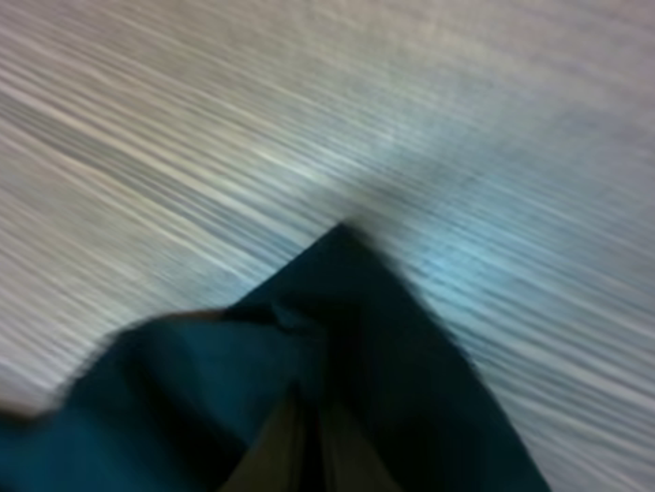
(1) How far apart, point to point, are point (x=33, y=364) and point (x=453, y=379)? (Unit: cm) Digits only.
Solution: 15.1
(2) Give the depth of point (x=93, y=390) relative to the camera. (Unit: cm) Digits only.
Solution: 15.6
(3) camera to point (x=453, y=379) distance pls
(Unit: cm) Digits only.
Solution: 14.7
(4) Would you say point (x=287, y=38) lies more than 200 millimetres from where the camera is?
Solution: no
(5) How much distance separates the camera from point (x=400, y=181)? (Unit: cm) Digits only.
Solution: 15.3
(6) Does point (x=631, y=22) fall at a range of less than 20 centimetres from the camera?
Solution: yes
